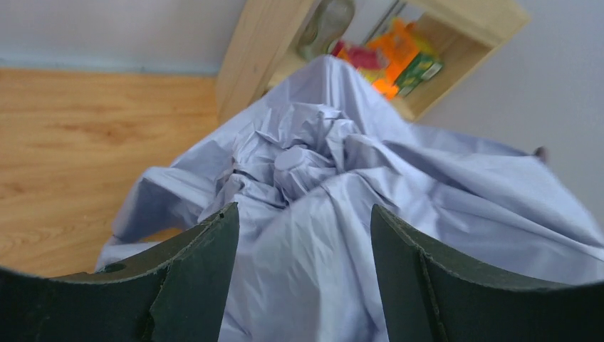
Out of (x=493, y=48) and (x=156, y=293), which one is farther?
(x=493, y=48)

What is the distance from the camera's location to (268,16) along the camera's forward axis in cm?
49.4

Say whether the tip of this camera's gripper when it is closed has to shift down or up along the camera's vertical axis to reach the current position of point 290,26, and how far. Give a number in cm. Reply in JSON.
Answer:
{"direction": "up", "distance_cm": 22.4}

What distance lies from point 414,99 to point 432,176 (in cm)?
50.2

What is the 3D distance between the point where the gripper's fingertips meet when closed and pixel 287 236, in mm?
32

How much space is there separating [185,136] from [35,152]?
238 mm

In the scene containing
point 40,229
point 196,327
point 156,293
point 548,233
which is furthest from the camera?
point 40,229

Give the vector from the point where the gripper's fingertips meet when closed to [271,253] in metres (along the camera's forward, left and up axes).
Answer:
(0.026, 0.019, -0.028)

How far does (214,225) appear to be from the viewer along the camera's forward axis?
11.1cm

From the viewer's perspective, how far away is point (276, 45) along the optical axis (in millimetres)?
459

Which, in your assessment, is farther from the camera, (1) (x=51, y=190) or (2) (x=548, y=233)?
(1) (x=51, y=190)

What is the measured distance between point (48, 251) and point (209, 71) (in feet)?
1.665

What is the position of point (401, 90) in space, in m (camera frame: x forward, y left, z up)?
(0.689, -0.211, 0.187)

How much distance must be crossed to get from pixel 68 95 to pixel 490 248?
68.7cm

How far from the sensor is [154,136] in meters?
0.597

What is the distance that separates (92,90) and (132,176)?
0.665 ft

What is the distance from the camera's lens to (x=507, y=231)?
0.707 ft

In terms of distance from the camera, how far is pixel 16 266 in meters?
0.397

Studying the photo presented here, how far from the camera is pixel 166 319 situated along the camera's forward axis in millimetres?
71

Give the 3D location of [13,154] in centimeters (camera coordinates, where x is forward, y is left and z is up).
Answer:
(46.2, 44.6, 2.9)

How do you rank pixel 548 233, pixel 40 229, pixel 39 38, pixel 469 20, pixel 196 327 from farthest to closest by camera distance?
1. pixel 39 38
2. pixel 469 20
3. pixel 40 229
4. pixel 548 233
5. pixel 196 327

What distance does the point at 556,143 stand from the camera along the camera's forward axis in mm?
634

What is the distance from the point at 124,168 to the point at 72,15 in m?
0.283

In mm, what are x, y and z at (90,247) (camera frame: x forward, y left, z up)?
(448, 319, -108)

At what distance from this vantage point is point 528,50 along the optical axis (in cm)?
64.5

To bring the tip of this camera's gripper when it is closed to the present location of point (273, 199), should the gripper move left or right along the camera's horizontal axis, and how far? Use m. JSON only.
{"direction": "left", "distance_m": 0.022}

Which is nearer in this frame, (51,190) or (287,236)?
(287,236)
